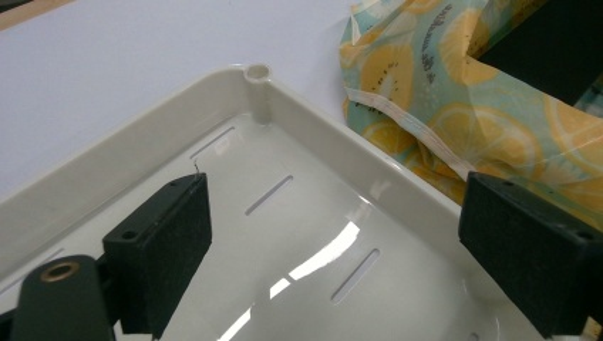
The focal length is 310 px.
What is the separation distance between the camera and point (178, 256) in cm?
7.7

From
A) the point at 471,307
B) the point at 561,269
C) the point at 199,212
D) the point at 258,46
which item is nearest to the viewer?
the point at 561,269

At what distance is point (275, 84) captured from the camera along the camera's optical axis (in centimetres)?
17.3

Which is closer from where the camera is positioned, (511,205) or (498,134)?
(511,205)

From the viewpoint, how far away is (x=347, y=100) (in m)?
0.207

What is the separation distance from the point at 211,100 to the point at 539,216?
17.1cm

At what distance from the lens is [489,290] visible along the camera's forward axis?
13.6 cm

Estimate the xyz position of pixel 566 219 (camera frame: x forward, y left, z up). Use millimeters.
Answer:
(66, -57, -11)

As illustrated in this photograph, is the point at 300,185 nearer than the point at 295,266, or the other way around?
the point at 295,266

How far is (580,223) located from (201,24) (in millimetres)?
289

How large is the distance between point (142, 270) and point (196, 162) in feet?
0.433

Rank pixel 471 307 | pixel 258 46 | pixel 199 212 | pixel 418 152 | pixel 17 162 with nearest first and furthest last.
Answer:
1. pixel 199 212
2. pixel 471 307
3. pixel 418 152
4. pixel 17 162
5. pixel 258 46

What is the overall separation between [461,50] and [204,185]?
4.30 inches

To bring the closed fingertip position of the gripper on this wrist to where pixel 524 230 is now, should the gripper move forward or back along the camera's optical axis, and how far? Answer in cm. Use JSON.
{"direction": "back", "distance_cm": 4.3}

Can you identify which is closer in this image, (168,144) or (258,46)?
(168,144)

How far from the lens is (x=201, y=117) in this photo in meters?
0.191

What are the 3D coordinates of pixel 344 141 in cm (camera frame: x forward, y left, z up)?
(15.7, -2.2, 1.5)

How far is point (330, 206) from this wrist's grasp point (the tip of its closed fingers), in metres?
0.059

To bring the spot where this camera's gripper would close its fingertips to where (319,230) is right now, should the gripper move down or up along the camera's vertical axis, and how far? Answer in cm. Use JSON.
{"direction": "down", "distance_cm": 2.4}

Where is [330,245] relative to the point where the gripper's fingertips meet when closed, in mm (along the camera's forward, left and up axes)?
(46, -5, -31)

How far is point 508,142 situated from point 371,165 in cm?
5.8

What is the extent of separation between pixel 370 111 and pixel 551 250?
0.133m

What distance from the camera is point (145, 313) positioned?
0.066 metres

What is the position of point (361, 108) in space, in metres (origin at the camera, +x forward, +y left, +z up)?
(0.191, -0.037, 0.038)

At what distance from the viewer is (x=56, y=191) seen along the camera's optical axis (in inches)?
5.99

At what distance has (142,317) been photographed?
6.6 centimetres

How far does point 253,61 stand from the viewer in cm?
24.2
